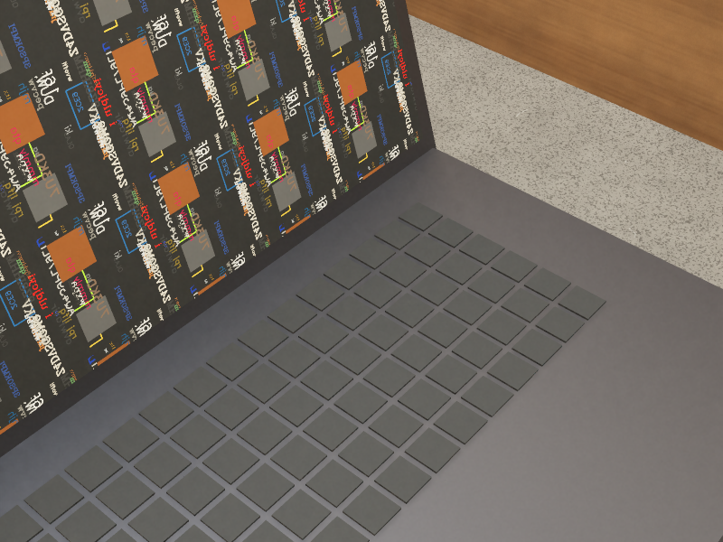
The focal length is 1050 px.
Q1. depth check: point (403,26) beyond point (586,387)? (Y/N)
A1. Y

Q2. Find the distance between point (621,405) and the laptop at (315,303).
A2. 14.3 cm

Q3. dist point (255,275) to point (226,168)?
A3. 5.6 cm

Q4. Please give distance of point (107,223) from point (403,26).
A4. 19.8 cm

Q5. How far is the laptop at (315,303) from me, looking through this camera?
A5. 48.4 cm

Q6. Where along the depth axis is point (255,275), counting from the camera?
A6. 49.8 cm

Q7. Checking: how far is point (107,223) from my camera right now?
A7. 43.2 cm

